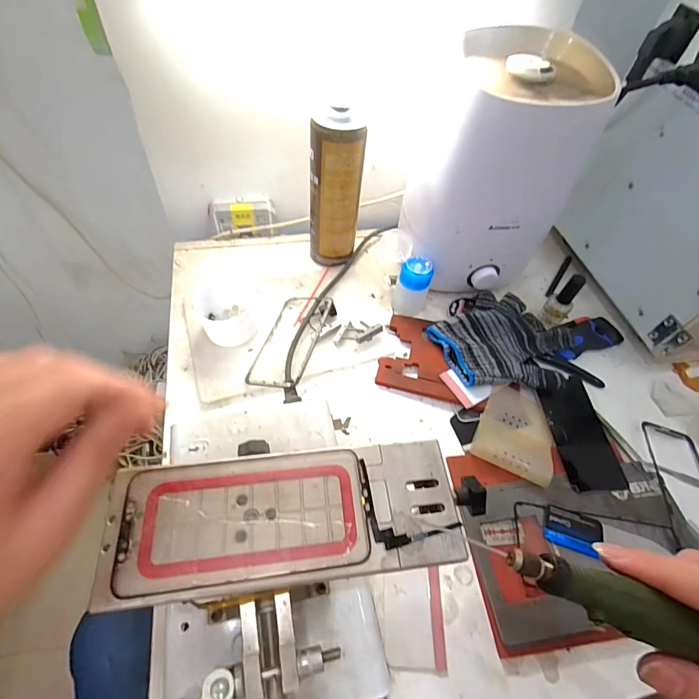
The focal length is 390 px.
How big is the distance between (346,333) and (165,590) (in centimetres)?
33.0

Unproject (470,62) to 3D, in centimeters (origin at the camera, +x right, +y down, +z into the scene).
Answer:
(12.6, -29.9, 40.6)

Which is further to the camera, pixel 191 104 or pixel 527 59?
pixel 191 104

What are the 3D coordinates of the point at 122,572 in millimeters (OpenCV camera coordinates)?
(-123, 120, 209)

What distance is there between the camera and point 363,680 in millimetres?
244

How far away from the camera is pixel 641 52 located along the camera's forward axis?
0.429 meters

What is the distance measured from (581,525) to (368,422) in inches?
8.97

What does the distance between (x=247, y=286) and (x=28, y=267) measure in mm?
526

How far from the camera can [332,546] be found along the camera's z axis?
0.729 ft

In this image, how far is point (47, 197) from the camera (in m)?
0.665

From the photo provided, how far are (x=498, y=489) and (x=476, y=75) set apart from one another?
425 mm

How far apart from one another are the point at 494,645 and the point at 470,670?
0.027m

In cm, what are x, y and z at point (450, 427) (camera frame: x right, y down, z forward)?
(11.4, 8.7, 43.8)

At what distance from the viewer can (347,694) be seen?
0.240m

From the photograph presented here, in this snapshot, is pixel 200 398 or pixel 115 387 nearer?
pixel 115 387

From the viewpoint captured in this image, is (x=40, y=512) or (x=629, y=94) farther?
(x=629, y=94)

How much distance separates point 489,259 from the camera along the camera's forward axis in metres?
0.490

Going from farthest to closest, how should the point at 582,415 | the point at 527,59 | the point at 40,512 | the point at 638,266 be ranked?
the point at 638,266 → the point at 582,415 → the point at 527,59 → the point at 40,512

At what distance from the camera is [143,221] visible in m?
0.751

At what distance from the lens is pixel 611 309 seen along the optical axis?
0.548 m

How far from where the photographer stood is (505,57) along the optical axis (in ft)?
1.276

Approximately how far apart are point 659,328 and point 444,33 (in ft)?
1.381

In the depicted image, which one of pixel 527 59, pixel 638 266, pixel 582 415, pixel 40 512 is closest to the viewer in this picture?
pixel 40 512
